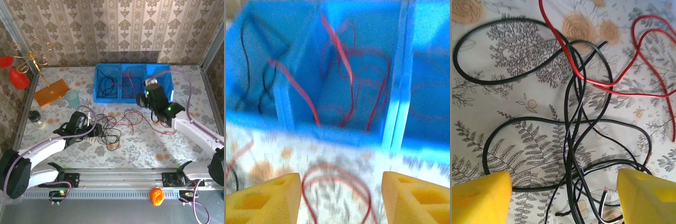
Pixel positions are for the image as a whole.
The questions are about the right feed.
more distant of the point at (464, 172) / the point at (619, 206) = the point at (619, 206)
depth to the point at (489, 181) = 3.1 inches
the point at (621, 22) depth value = 8.5 inches
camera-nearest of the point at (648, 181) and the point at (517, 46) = the point at (648, 181)
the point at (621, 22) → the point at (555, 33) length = 4.1 inches
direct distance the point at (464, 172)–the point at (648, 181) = 4.5 inches
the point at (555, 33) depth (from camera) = 6.2 inches
